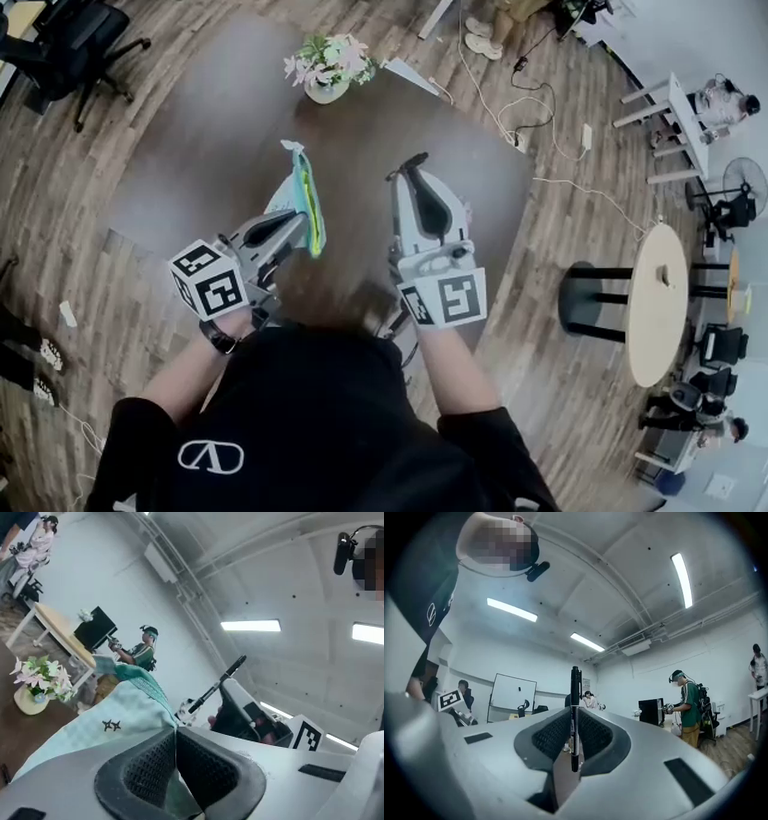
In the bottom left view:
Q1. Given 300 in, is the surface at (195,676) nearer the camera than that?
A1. Yes

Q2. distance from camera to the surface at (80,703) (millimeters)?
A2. 1651 mm

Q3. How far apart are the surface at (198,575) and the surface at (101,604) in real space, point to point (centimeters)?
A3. 242.8 cm

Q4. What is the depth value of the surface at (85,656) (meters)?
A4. 1.235 m

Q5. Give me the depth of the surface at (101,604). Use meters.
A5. 2.554 m

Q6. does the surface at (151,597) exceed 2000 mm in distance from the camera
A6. Yes

